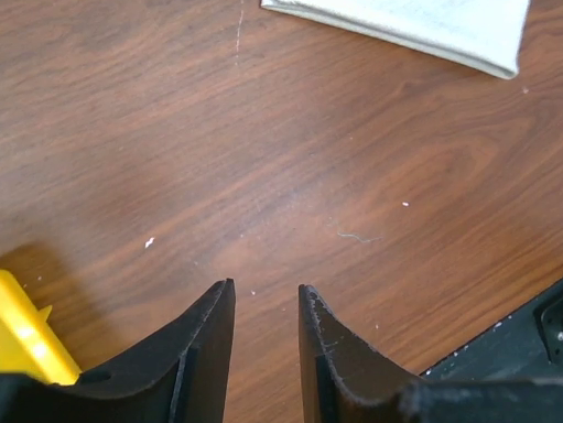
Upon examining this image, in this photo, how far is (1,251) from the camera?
0.904ft

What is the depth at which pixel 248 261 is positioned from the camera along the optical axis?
0.33 meters

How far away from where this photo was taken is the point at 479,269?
411 millimetres

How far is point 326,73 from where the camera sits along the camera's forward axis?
0.33 m

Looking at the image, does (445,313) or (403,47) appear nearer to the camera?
(403,47)

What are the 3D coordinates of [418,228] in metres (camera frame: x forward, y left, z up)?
(0.381, -0.122, -0.015)

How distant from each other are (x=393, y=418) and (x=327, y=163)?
12.29 inches

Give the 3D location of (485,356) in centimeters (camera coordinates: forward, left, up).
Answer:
(42.6, -20.7, -14.7)

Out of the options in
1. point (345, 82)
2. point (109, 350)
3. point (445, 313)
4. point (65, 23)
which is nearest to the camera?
point (65, 23)

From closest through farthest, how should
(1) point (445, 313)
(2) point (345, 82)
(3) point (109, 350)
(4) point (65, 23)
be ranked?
(4) point (65, 23), (3) point (109, 350), (2) point (345, 82), (1) point (445, 313)

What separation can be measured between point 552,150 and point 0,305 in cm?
47.6

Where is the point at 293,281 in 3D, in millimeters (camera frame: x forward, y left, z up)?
(346, -10, -57)

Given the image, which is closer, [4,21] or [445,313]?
[4,21]

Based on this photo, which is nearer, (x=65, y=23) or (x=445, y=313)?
(x=65, y=23)

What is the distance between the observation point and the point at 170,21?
291 millimetres

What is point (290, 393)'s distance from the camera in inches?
14.15

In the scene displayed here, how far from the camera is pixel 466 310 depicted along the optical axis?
41.3cm

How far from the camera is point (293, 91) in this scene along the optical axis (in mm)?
326

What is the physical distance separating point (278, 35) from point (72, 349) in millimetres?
267

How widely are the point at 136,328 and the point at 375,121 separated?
0.24 m

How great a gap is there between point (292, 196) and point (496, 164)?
0.680 feet

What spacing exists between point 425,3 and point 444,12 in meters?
0.02

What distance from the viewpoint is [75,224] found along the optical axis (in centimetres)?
28.8
